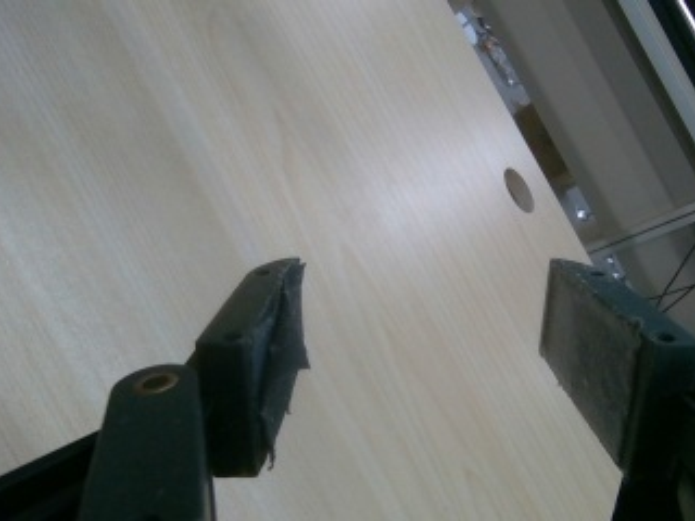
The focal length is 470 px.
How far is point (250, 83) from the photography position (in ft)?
0.90

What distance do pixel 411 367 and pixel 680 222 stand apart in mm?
1316

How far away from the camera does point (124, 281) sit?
7.40 inches

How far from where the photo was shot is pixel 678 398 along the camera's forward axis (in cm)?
6.7

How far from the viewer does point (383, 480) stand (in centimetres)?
23.2

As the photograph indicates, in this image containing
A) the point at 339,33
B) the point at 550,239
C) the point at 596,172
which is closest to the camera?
the point at 339,33

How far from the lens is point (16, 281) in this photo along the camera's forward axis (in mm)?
165

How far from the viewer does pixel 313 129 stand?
29.5cm

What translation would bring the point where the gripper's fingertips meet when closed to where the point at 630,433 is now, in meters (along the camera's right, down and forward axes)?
(0.028, 0.021, -0.041)

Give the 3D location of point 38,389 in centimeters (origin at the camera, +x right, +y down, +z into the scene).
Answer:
(-9.9, 4.2, 15.8)

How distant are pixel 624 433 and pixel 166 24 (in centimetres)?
26.8

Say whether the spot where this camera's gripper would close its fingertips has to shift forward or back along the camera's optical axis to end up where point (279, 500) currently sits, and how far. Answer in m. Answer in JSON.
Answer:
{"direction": "forward", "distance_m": 0.083}

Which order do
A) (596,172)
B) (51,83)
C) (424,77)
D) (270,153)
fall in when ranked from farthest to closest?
1. (596,172)
2. (424,77)
3. (270,153)
4. (51,83)

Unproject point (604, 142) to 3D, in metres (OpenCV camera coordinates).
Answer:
(0.782, -0.359, 1.375)

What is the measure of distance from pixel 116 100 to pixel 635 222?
1.50m

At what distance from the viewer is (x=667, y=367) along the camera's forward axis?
0.07 metres

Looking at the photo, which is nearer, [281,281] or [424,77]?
[281,281]

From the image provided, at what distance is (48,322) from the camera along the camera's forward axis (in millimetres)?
167

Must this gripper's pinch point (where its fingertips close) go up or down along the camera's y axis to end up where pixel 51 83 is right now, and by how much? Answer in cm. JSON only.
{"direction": "up", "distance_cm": 7.8}

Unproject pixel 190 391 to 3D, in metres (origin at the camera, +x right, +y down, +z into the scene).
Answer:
(-0.021, 0.018, 0.065)

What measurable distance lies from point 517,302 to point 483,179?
0.386 feet

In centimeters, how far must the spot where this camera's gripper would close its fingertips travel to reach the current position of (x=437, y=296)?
21.1

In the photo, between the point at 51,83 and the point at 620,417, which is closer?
the point at 620,417

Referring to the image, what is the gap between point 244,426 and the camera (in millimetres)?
73

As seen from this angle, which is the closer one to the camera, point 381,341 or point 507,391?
point 381,341

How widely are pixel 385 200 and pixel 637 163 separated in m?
1.32

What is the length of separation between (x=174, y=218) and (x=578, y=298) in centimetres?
17.4
